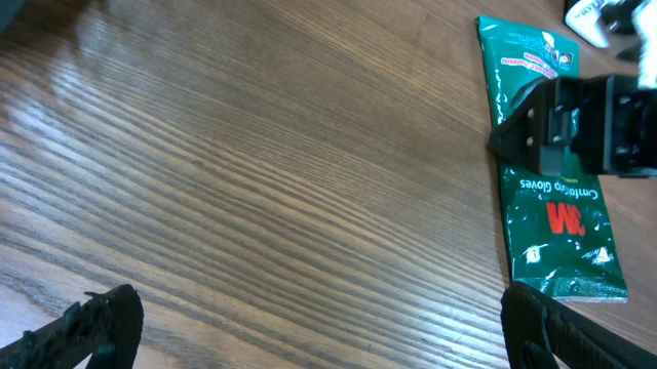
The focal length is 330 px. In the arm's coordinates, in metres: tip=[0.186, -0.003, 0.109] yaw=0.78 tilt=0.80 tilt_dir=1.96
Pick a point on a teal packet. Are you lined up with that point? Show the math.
Teal packet: pixel (562, 255)
Spot straight below the gripper: (251, 287)
Offset right in the picture ≈ 0.283 m
Offset up in the picture ≈ 0.027 m
Picture right, in the arm's axes = (cos(yaw), sin(yaw)) = (cos(0.78), sin(0.78)) = (0.711, 0.703)
Picture up, in the arm's axes = (-sin(yaw), cos(yaw)) = (-0.703, 0.711)
Move = offset right * picture right + offset up * picture up = 0.283 * (0.711, 0.703) + 0.027 * (-0.703, 0.711) = (0.182, 0.218) m
Target = tip + move = (0.186, -0.003) + (0.182, 0.218) = (0.368, 0.215) m
Length of the move = sqrt(0.182^2 + 0.218^2) = 0.284 m
Lined up (within 0.02 m)? 0.284 >= 0.02, so no
